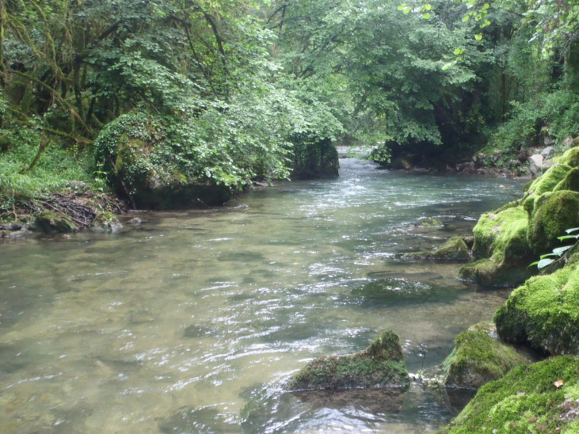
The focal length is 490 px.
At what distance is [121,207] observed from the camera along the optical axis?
1219 cm

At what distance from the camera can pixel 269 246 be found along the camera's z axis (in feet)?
28.3

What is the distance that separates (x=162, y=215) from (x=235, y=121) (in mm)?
3218

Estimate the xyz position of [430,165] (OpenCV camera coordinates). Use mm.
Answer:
(7779, -2875, 26627)

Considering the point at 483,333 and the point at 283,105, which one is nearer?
the point at 483,333

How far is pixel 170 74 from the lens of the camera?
12.5 m

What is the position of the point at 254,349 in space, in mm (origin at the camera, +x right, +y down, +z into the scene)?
(-313, 1205, 4570)

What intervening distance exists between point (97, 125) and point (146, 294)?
9895 millimetres

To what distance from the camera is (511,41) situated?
74.6 ft

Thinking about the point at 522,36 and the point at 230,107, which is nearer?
the point at 230,107

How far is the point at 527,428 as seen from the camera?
2504mm

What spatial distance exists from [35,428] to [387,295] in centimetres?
386

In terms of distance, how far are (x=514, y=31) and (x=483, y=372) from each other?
78.1 ft

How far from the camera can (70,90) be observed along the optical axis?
14.7m

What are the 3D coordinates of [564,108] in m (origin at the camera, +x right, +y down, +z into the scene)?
(11.45, -4.54, 19.77)

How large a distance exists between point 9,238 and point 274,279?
558 centimetres

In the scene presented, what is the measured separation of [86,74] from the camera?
1425cm

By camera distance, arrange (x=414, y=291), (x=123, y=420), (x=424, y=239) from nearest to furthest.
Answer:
(x=123, y=420), (x=414, y=291), (x=424, y=239)

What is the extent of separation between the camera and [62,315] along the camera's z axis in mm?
5457

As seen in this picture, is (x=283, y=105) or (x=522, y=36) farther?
(x=522, y=36)

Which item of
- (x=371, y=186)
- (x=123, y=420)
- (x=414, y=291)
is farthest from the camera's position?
(x=371, y=186)

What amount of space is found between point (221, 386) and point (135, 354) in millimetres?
1017

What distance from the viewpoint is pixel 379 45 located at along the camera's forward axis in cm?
2195
